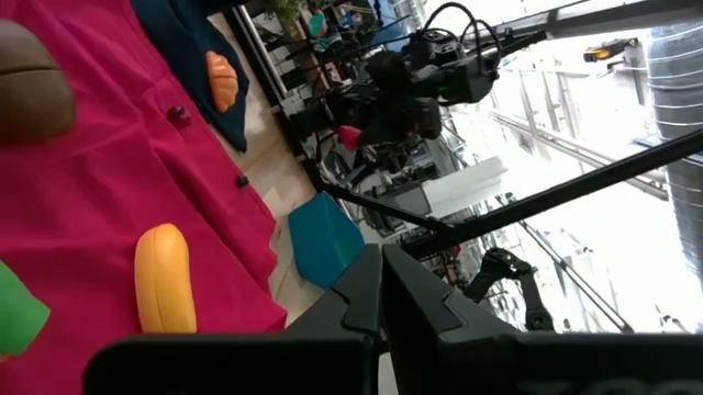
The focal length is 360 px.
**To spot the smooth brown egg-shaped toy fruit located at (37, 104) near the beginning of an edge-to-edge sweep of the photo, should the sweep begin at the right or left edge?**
left

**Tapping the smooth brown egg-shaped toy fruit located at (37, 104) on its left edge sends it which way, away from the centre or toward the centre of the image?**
toward the centre

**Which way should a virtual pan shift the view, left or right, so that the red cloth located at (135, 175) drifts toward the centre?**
left

